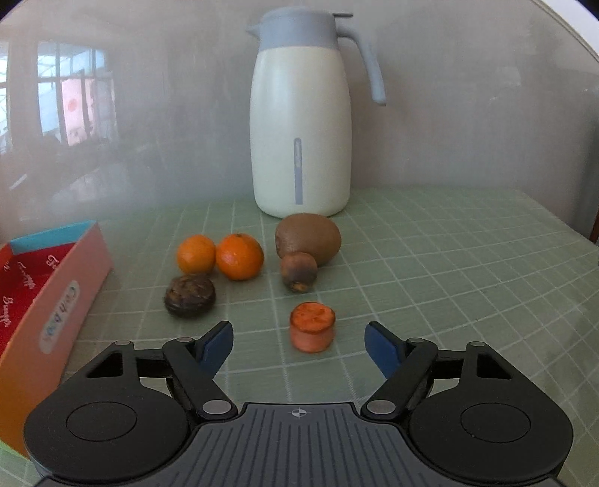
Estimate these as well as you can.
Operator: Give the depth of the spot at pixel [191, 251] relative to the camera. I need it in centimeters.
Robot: It's 23.4cm away.
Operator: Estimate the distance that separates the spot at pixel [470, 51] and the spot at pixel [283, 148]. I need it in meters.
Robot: ~0.441m
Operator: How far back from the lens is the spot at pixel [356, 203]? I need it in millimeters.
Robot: The depth is 392mm.
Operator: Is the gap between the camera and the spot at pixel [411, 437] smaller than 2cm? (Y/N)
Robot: N.
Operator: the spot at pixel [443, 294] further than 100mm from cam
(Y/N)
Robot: Y.
